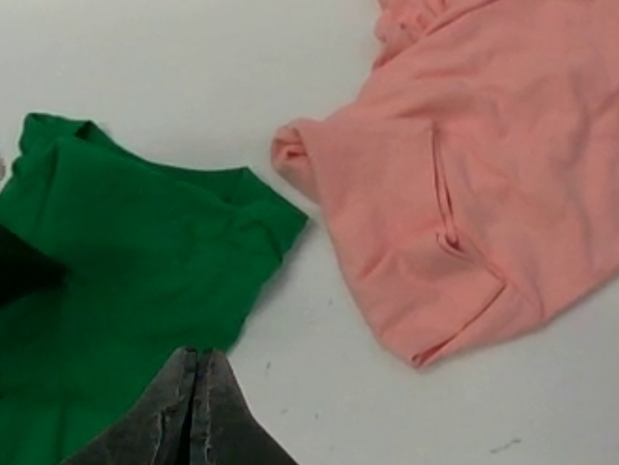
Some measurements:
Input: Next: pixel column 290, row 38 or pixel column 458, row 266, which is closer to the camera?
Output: pixel column 458, row 266
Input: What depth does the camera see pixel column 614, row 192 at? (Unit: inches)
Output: 19.5 inches
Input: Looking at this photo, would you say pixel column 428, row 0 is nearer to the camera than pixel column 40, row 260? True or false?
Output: false
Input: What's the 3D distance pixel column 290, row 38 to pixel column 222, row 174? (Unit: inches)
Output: 5.1 inches
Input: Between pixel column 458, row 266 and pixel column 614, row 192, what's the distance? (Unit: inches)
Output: 4.4 inches
